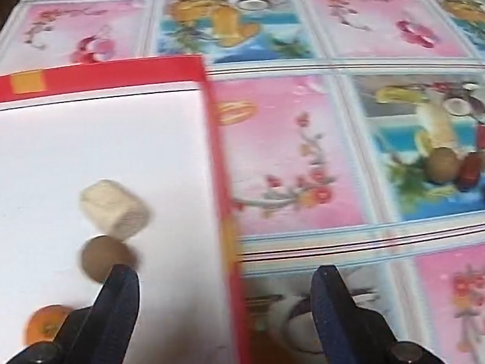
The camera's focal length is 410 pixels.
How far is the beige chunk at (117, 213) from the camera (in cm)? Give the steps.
Actual size ~ 3.2 cm
Edges: (90, 186), (137, 232)
Size in pixels = sqrt((137 - 90)**2 + (232 - 186)**2) = 66 px
Depth = focal length * actual size / size in pixels = 410 * 3.2 / 66 = 19.9 cm
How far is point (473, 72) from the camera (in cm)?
28.6
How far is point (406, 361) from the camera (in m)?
0.071
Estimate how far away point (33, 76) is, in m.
0.249
